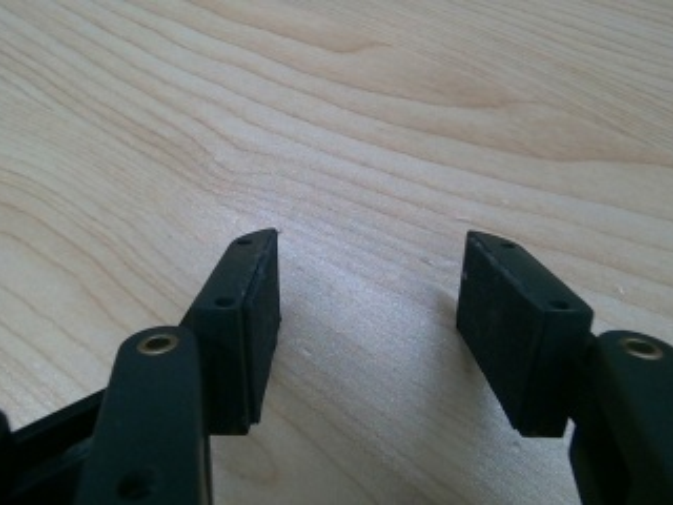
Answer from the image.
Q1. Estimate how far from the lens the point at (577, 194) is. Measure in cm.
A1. 12.9 cm

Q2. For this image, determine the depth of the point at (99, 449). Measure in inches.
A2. 1.9 in

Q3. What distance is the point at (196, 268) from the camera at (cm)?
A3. 11.6 cm

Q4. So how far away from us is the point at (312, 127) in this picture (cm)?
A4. 14.1 cm

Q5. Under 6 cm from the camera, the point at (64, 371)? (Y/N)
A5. N

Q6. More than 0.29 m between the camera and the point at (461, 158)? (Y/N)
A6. N

